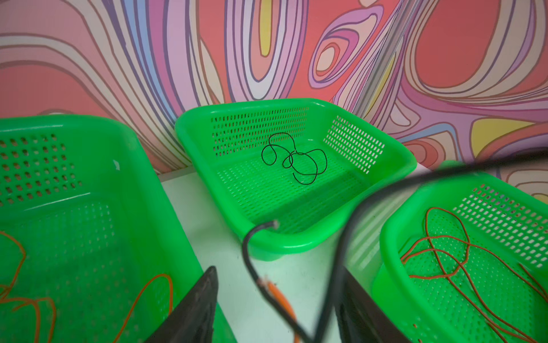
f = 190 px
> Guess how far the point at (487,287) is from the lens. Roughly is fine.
Roughly 29cm.
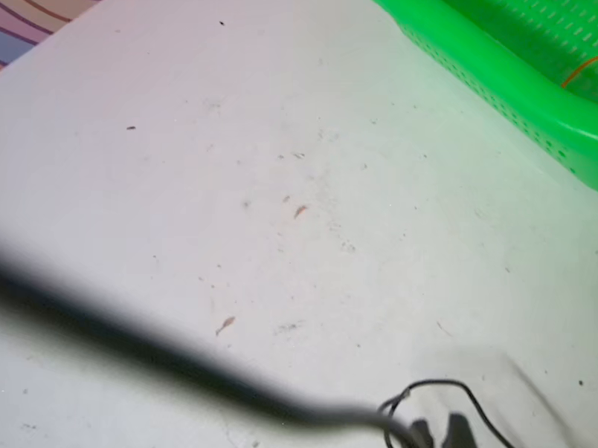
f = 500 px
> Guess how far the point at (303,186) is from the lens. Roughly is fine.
Roughly 29cm.
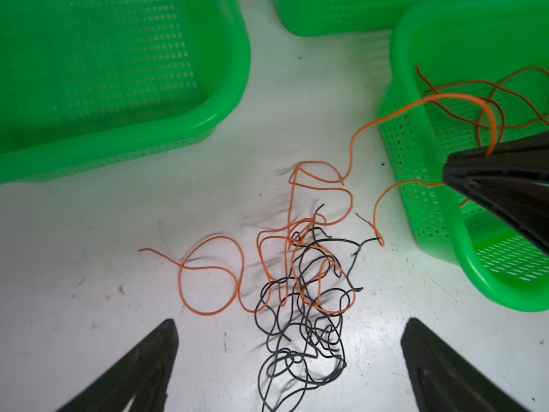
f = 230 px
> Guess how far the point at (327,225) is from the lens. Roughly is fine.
Roughly 26cm.
